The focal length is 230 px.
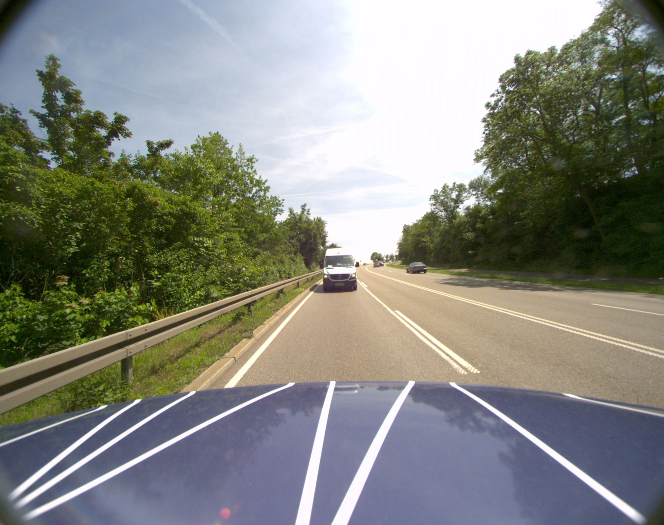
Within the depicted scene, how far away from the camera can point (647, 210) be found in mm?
15782

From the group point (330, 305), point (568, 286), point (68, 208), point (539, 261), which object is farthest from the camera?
point (539, 261)

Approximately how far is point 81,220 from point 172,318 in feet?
9.60

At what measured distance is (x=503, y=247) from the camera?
2931cm

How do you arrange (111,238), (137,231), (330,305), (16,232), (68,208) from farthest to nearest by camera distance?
(330,305) > (137,231) > (111,238) > (68,208) > (16,232)

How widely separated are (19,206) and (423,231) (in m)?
68.3

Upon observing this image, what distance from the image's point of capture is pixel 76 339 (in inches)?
153

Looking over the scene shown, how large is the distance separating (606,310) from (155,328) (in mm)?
12849

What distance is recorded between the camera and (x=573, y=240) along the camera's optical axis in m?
20.4

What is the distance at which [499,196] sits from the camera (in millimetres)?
31100

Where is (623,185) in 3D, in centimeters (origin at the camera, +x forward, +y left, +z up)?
(1784, -2217, 606)

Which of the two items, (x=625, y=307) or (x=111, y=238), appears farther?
(x=625, y=307)

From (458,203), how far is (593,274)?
28.5 metres

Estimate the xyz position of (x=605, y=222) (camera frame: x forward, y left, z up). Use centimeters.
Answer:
(1725, -2017, 311)

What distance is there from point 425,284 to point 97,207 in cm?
1661

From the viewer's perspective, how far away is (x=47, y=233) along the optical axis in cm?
397

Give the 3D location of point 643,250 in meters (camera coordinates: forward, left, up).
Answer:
(15.41, -20.53, 0.96)

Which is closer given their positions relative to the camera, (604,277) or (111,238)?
(111,238)

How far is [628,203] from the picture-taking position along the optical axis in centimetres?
1598

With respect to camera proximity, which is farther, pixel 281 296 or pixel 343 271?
pixel 343 271

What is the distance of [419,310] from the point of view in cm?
793

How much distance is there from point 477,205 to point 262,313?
50.1 meters

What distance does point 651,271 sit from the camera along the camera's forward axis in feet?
48.1
